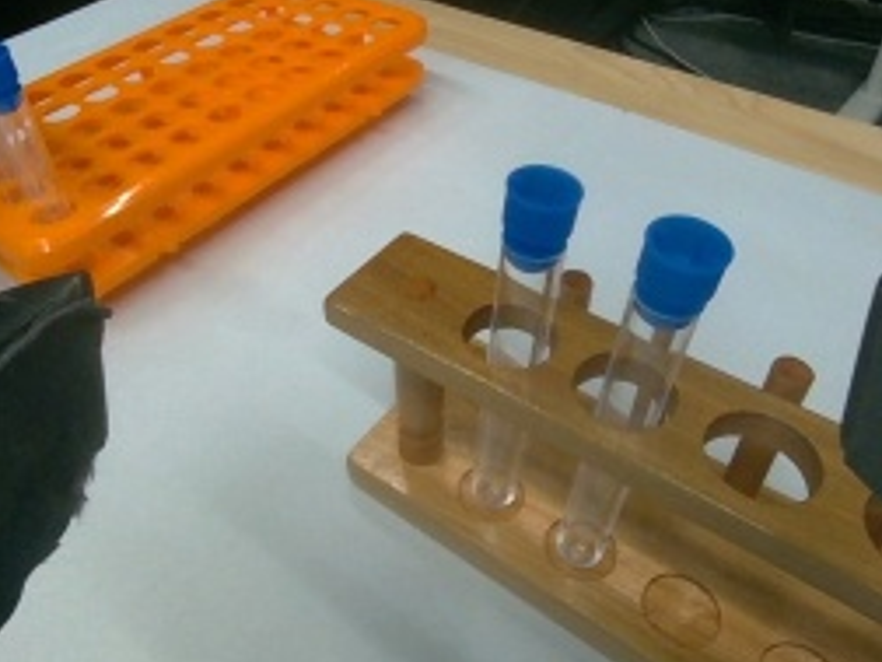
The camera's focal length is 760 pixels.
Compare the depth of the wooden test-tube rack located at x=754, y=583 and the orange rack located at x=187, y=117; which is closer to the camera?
The wooden test-tube rack.
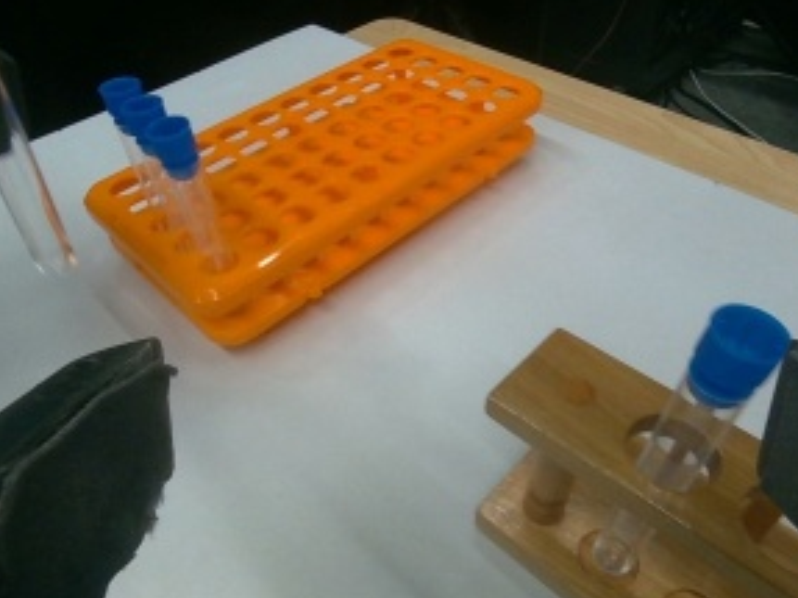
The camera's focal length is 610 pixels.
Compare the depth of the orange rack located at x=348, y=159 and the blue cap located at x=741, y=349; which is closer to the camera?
The blue cap.
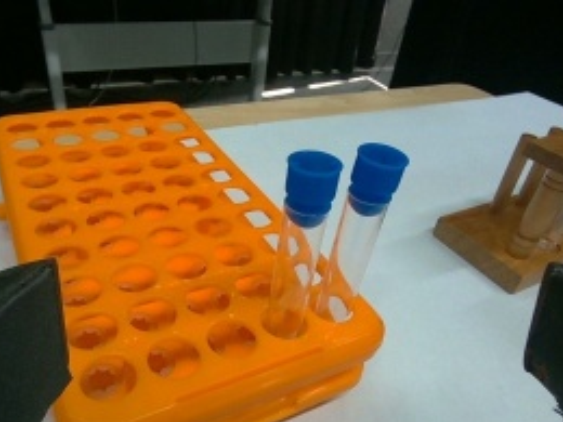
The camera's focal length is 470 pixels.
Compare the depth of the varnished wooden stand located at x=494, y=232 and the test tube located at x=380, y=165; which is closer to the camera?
The test tube.
